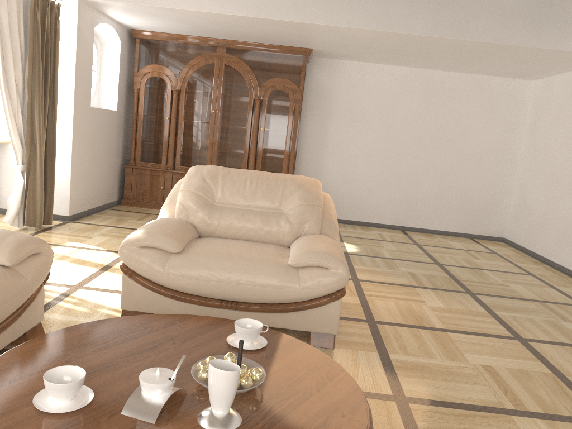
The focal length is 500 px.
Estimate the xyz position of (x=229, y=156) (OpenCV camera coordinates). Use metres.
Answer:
(-0.76, -0.77, 6.62)

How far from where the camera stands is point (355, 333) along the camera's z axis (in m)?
3.09

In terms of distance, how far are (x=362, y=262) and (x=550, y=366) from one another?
88.2 inches

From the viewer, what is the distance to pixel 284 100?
6.49 metres

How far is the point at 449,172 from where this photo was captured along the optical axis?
711 cm

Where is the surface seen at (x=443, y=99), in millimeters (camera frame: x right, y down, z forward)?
(2210, -1613, 6962)

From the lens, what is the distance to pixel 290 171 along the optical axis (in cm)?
660

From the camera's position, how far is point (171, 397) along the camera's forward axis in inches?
55.2

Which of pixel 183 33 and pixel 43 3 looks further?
pixel 183 33

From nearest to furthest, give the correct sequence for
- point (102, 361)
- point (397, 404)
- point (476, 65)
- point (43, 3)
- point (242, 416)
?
point (242, 416), point (102, 361), point (397, 404), point (43, 3), point (476, 65)

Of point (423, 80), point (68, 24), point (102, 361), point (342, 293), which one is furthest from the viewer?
point (423, 80)

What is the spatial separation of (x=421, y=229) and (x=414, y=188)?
2.00ft

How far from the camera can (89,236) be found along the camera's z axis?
4810 mm

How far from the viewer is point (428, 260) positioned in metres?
5.41

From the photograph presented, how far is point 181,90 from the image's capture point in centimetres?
650

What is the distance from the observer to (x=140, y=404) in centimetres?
131

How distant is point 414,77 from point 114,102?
407 cm

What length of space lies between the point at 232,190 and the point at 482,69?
182 inches

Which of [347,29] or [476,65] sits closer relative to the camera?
[347,29]

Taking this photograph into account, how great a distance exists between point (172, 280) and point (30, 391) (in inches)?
54.9

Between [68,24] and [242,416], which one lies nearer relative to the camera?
[242,416]

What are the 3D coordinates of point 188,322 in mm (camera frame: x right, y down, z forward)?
(-385, 425, 1959)

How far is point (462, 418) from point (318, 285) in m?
0.95
